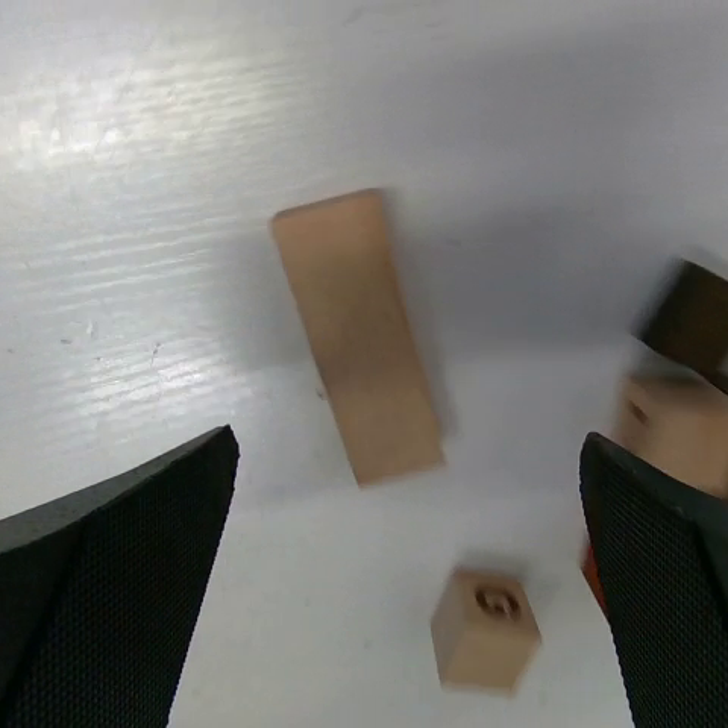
Measured left/right from the fingertips, the tan cube @ (486, 636) sits 27 mm right.
